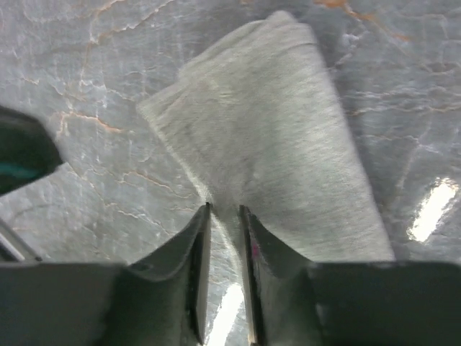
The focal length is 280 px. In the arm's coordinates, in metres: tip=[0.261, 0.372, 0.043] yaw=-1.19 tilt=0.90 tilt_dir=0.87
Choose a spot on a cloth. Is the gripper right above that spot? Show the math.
Cloth: pixel (250, 119)
Where the gripper would land: (244, 205)
Error right in the picture ≈ 0.007 m
Error up in the picture ≈ 0.050 m
Picture right, in the arm's axes = (cos(yaw), sin(yaw)) = (cos(-1.19), sin(-1.19)) = (0.372, -0.928)
Picture up, in the arm's axes = (-sin(yaw), cos(yaw)) = (0.928, 0.372)
Move = error right * picture right + error up * picture up = 0.007 * (0.372, -0.928) + 0.050 * (0.928, 0.372) = (0.049, 0.012) m
Target = tip + move = (0.261, 0.372) + (0.049, 0.012) = (0.310, 0.384) m
Distance to move = sqrt(0.049^2 + 0.012^2) = 0.050 m
Lined up (within 0.02 m)? 0.050 >= 0.02, so no
